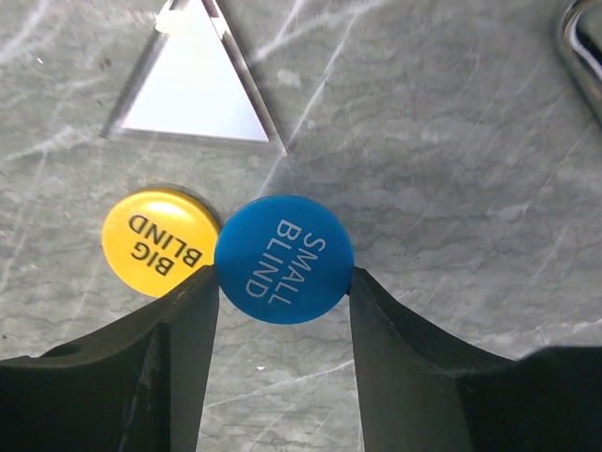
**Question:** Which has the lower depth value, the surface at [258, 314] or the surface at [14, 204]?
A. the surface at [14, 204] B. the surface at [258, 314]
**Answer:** B

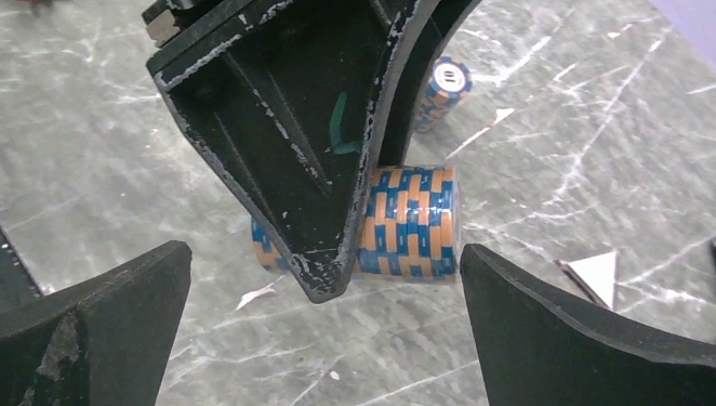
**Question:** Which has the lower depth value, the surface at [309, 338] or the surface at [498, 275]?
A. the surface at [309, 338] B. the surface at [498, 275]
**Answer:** B

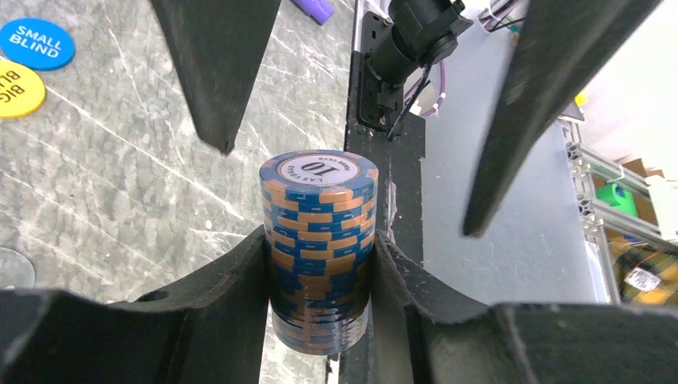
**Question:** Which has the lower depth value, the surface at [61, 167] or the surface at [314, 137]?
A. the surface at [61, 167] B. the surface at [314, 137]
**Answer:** A

